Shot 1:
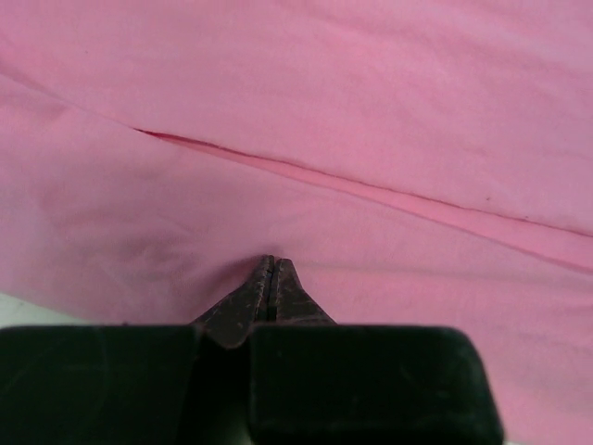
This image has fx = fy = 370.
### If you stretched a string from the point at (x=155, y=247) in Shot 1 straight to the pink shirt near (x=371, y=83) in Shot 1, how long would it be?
In the real scene, the point at (x=155, y=247) in Shot 1 and the pink shirt near (x=371, y=83) in Shot 1 are separated by 12 cm, point to point.

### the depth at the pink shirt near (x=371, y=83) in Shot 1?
The picture puts the pink shirt near (x=371, y=83) in Shot 1 at a depth of 17 cm.

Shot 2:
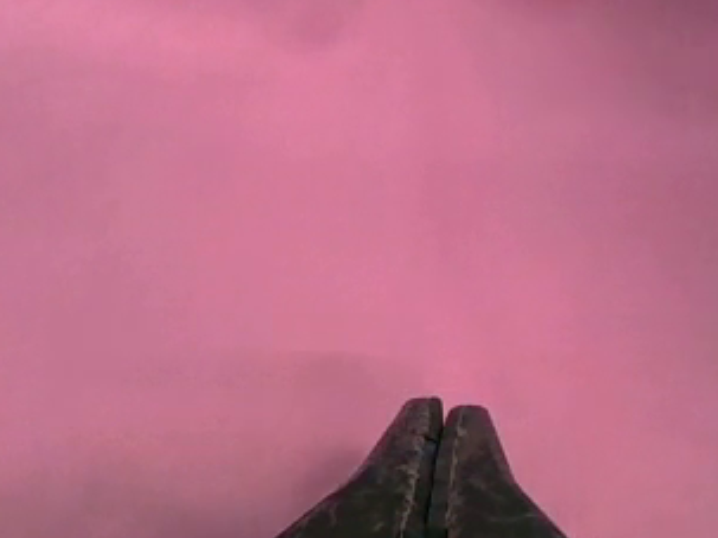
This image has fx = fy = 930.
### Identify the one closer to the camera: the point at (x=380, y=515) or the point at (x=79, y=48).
Looking at the point at (x=380, y=515) and the point at (x=79, y=48), the camera sits closer to the point at (x=380, y=515).

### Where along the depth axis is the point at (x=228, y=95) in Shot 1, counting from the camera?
Measured from the camera, the point at (x=228, y=95) in Shot 1 is 16 cm away.

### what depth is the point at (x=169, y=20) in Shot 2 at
The estimated depth of the point at (x=169, y=20) in Shot 2 from the camera is 20 cm.

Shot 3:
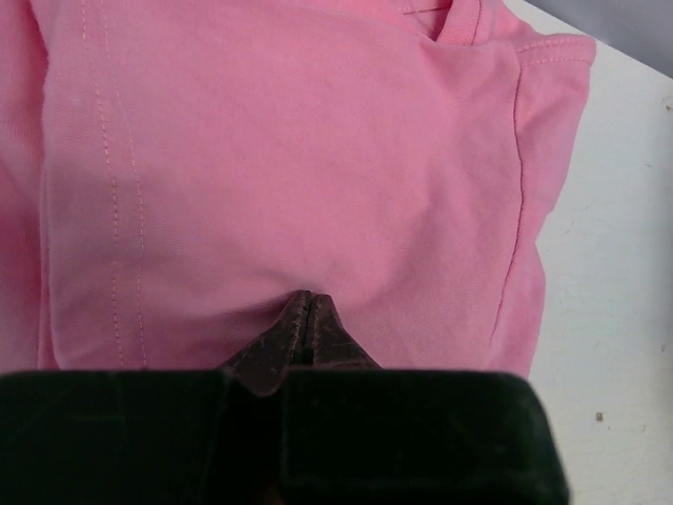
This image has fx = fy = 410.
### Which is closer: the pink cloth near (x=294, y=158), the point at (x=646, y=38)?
In the depth comparison of the pink cloth near (x=294, y=158) and the point at (x=646, y=38), the closer one is the pink cloth near (x=294, y=158).

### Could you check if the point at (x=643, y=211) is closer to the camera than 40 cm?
yep

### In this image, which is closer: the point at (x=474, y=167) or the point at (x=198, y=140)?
Of the point at (x=474, y=167) and the point at (x=198, y=140), the one in front from the camera's view is the point at (x=198, y=140).

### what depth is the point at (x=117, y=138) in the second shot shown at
The distance between the camera and the point at (x=117, y=138) in the second shot shown comes out to 19 cm.

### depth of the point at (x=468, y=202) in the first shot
The camera is separated from the point at (x=468, y=202) in the first shot by 17 cm.

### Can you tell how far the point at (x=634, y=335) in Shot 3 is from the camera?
From where the picture was taken, the point at (x=634, y=335) in Shot 3 is about 24 cm away.

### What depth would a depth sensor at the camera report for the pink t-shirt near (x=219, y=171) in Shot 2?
By my estimate, the pink t-shirt near (x=219, y=171) in Shot 2 is 19 cm from the camera.

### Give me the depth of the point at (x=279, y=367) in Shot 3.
The point at (x=279, y=367) in Shot 3 is at a depth of 8 cm.

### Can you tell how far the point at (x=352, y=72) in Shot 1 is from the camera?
Seen from the camera, the point at (x=352, y=72) in Shot 1 lies at a depth of 17 cm.

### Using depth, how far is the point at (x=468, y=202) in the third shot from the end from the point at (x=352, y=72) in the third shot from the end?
The vector from the point at (x=468, y=202) in the third shot from the end to the point at (x=352, y=72) in the third shot from the end has a length of 8 cm.

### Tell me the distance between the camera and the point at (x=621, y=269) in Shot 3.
By my estimate, the point at (x=621, y=269) in Shot 3 is 24 cm from the camera.

